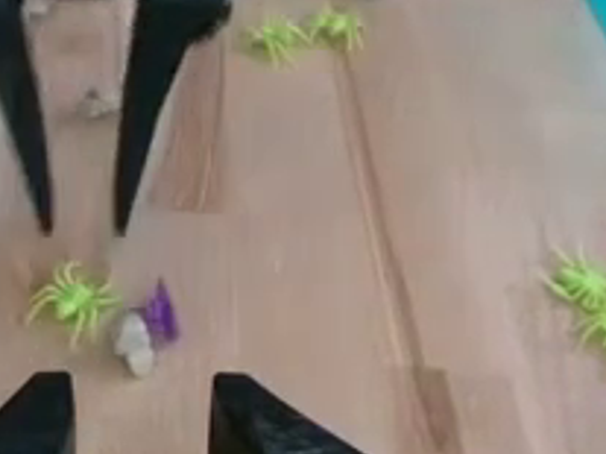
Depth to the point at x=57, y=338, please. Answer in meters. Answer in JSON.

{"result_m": 0.301}

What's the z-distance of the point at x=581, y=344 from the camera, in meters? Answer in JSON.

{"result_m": 0.345}

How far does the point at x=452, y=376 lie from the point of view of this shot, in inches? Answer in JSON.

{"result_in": 12.7}

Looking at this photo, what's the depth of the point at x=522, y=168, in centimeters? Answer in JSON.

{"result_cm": 40.6}

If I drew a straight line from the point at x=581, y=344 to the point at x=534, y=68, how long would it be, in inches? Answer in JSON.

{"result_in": 6.1}

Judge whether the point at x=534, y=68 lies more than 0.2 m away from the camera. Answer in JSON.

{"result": true}

